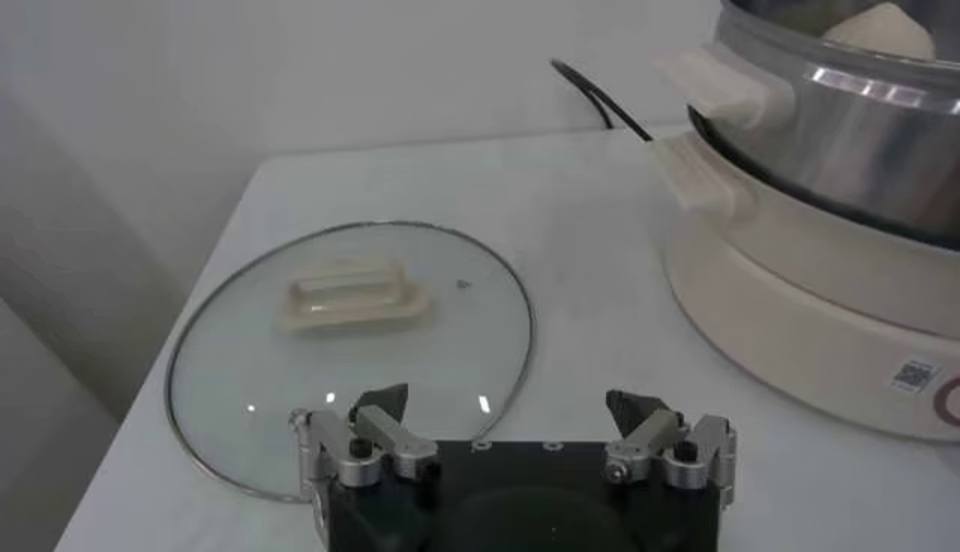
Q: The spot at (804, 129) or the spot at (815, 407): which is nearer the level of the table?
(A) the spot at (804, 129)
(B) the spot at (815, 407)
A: B
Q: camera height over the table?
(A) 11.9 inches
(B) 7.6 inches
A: A
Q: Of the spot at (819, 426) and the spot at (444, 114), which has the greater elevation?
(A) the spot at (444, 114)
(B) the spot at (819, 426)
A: A
